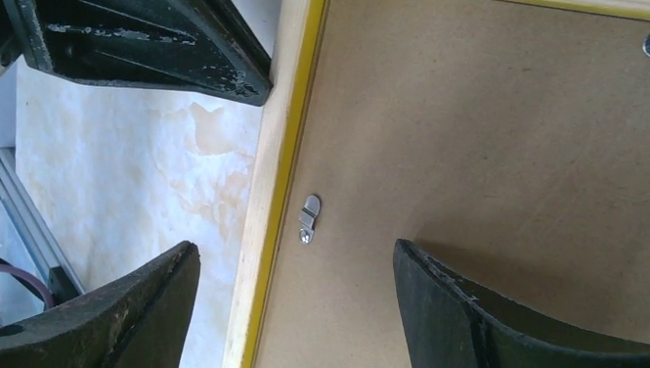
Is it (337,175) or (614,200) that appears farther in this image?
(337,175)

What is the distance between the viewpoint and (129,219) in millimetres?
313

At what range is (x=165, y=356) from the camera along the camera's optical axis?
110 millimetres

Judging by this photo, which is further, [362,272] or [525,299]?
[362,272]

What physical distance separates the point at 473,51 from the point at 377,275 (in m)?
0.087

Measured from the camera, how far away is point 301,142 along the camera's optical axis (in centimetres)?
17.6

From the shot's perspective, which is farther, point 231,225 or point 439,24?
point 231,225

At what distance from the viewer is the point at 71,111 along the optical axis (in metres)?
0.354

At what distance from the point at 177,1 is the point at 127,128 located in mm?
187

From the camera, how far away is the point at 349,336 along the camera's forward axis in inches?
6.97

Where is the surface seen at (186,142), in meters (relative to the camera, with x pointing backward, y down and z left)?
(-0.248, -0.025, 0.083)

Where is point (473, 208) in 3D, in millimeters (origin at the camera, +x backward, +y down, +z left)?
(-135, 8, -47)

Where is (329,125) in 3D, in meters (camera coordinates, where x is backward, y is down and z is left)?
(-0.165, -0.023, -0.002)

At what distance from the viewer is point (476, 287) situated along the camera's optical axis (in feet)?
0.337

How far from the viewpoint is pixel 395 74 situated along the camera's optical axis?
0.145 meters

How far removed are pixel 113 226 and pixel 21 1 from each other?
23.7 cm

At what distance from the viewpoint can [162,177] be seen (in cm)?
27.2

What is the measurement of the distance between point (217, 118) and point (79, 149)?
7.94 inches

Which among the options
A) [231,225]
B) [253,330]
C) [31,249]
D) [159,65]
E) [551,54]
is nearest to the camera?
[551,54]

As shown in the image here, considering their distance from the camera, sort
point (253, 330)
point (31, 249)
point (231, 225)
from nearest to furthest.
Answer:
point (253, 330), point (231, 225), point (31, 249)

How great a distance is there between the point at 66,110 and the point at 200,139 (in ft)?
0.657

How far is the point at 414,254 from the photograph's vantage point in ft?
0.429

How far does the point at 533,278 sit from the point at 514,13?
7.6 cm
